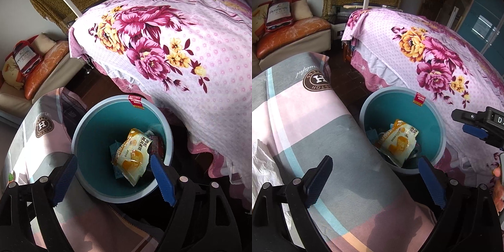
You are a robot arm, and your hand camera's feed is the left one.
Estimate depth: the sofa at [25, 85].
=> Approx. 834 millimeters
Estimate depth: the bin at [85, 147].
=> Approx. 306 millimeters
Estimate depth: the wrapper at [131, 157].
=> Approx. 288 millimeters
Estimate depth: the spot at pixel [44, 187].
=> Approx. 55 millimeters
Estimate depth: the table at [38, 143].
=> Approx. 264 millimeters
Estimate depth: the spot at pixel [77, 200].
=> Approx. 185 millimeters
